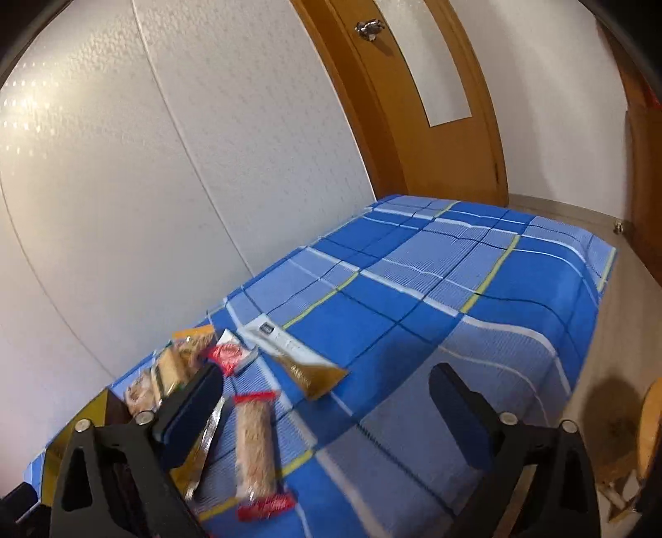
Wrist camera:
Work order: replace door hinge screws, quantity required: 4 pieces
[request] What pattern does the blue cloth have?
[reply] Plaid
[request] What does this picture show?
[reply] Several wrapped snacks lie on a blue checked cloth between dark gripper jaws, with a wooden door in the background.
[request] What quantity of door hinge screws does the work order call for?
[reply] The work order calls for 4 pieces.
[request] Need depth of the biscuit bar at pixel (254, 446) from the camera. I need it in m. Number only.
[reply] 0.170
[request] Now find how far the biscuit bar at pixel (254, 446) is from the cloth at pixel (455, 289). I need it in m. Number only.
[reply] 0.245
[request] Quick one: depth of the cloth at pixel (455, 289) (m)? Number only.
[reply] 0.246
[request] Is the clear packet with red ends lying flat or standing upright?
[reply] It is lying flat.
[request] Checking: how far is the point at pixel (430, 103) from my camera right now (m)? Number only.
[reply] 0.635
